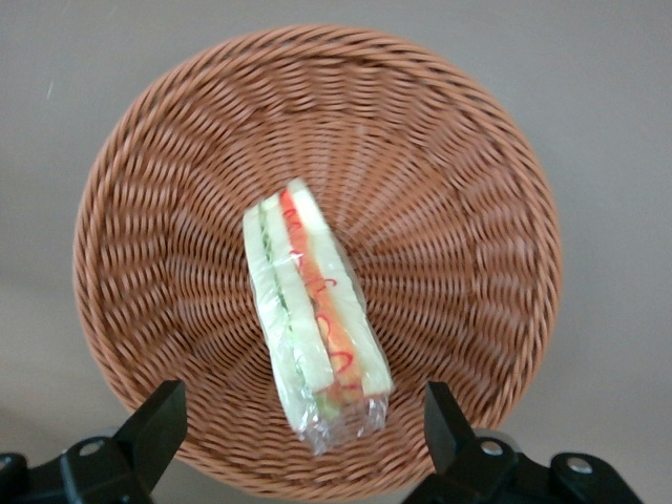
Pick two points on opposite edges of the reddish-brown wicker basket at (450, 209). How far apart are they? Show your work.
True span ~ 29.2 cm
Edges: (119, 398), (511, 123)
Apparent span = sqrt((511 - 119)**2 + (398 - 123)**2) = 479 px
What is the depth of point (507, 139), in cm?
23.3
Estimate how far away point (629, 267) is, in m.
0.290
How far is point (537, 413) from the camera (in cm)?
31.1
